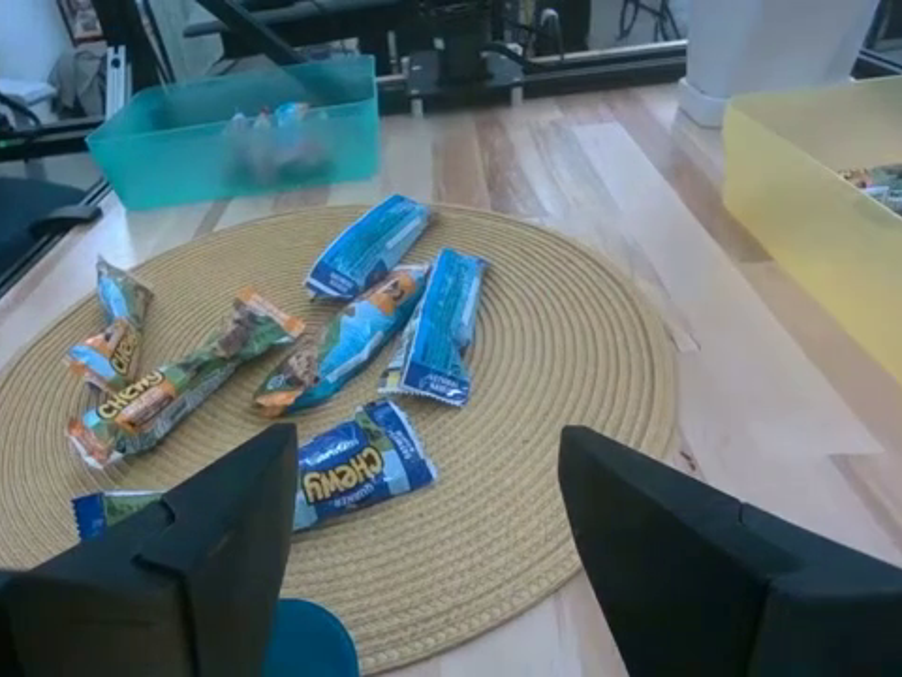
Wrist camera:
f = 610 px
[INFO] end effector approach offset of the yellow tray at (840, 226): 19.5 cm.
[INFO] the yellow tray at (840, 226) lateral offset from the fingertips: Right by 21.4 cm.
